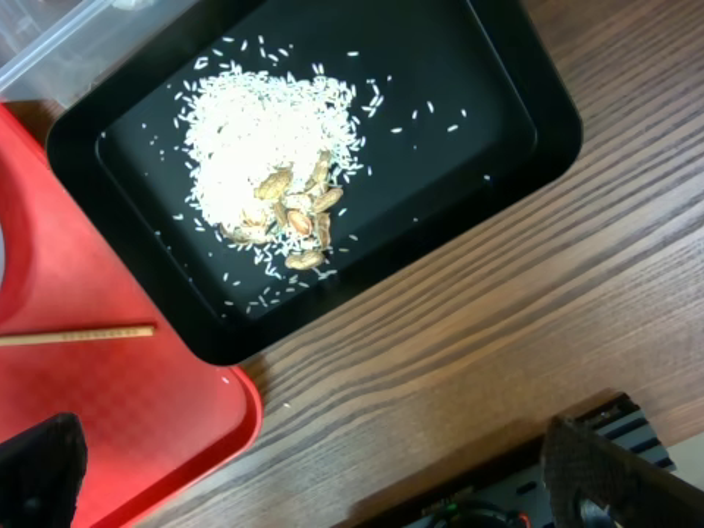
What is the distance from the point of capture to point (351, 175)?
12.19 inches

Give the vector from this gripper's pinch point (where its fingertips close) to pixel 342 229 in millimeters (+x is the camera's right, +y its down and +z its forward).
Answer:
(1, -58, 227)

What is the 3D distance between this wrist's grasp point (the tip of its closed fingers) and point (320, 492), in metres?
0.333

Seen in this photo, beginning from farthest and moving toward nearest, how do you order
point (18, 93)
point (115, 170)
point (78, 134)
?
point (115, 170), point (78, 134), point (18, 93)

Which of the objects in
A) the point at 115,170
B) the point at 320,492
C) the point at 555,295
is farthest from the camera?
the point at 320,492

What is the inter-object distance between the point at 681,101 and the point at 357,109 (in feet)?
0.637

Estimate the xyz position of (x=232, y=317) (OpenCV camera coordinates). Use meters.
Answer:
(-0.087, 0.039, 0.341)

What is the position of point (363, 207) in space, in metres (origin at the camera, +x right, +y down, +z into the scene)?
(0.007, -0.037, 0.317)

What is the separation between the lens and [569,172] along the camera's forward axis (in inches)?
12.29

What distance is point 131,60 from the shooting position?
0.845 feet

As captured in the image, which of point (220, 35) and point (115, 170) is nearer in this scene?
point (220, 35)

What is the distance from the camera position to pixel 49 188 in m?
0.314

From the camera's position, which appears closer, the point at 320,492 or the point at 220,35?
the point at 220,35

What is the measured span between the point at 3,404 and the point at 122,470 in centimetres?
11.1

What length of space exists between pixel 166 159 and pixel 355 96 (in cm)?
13.1

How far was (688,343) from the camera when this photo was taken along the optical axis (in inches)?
13.73

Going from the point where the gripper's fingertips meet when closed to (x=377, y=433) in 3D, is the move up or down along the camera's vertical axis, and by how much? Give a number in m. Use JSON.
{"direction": "down", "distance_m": 0.097}

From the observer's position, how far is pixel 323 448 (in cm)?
37.7

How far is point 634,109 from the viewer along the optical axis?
301mm

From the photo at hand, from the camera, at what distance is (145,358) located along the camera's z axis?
35.2 centimetres

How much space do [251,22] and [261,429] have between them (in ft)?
0.956

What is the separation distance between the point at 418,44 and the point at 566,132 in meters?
0.100

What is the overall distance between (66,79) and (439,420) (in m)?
0.338

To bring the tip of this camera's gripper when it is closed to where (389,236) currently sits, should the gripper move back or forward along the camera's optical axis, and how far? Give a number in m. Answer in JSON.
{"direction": "forward", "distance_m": 0.229}

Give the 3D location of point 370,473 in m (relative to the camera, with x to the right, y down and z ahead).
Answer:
(0.014, 0.168, 0.383)

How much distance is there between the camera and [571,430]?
89 millimetres

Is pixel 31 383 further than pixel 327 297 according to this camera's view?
Yes
